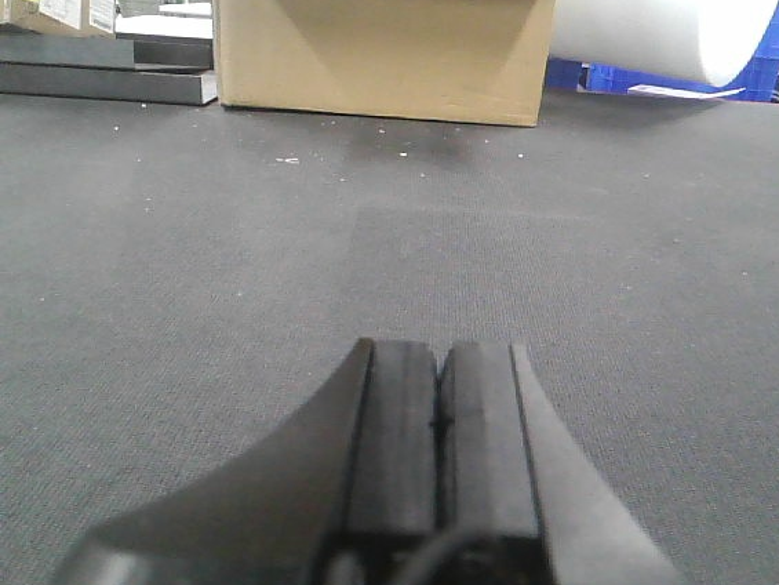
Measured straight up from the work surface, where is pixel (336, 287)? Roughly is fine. 0 cm
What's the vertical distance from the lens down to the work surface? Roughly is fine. 21 cm
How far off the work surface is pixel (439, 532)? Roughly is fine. 15 cm
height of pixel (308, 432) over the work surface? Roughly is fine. 15 cm
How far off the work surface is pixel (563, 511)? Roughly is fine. 16 cm
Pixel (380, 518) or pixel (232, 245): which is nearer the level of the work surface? Pixel (232, 245)
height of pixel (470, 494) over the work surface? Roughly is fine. 15 cm
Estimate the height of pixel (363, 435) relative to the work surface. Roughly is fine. 15 cm
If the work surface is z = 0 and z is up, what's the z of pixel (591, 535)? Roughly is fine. 16 cm
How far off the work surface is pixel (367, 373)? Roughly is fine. 15 cm
